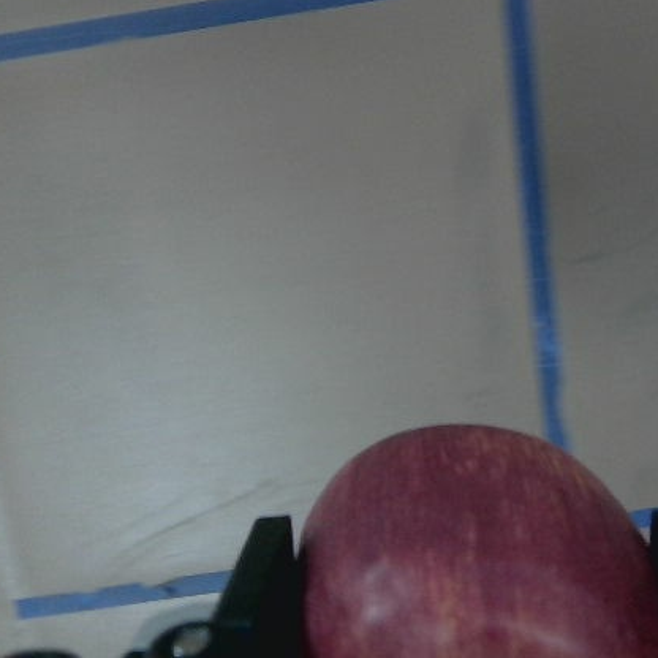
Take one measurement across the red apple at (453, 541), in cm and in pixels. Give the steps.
Actual size ~ 7.0 cm
Edges: (302, 541), (642, 541)
Size in the image = 642 - 302 = 340 px
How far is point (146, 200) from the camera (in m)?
0.299
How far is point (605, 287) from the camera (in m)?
0.305
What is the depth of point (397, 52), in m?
0.289
